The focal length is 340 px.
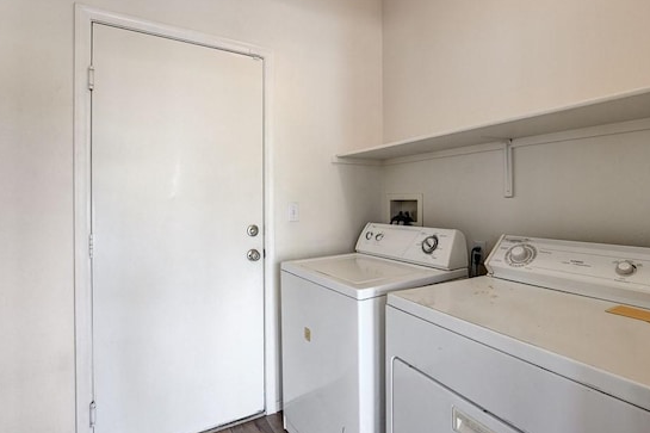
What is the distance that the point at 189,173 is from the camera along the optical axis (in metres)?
1.73

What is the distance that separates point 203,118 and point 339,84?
2.97 ft

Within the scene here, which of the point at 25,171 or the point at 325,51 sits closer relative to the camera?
the point at 25,171

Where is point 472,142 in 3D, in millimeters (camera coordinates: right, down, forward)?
(739, -370, 1635)

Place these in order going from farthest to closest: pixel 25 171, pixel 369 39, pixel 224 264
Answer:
1. pixel 369 39
2. pixel 224 264
3. pixel 25 171

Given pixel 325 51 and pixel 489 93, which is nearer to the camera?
pixel 489 93

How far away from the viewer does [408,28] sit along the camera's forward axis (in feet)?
6.88

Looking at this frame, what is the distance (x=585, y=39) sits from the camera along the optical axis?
128 cm

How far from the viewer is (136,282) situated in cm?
164

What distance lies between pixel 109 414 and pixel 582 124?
7.80 feet

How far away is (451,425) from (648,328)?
566mm

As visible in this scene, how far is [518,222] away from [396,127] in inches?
40.4

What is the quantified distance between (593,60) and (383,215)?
140 cm

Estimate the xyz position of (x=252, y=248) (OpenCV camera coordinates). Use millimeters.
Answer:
(-402, 177, 1895)

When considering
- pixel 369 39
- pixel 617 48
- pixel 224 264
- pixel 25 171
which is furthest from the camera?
pixel 369 39

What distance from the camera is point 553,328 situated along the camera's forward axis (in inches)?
33.4

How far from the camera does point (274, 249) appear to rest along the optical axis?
195 cm

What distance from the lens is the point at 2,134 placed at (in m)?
1.39

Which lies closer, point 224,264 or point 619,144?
point 619,144

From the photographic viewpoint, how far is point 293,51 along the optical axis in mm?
1997

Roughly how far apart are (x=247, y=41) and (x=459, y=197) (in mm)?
1457

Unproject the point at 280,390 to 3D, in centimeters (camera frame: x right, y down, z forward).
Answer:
(-25, 101, 199)

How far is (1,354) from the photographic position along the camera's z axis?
4.65 ft
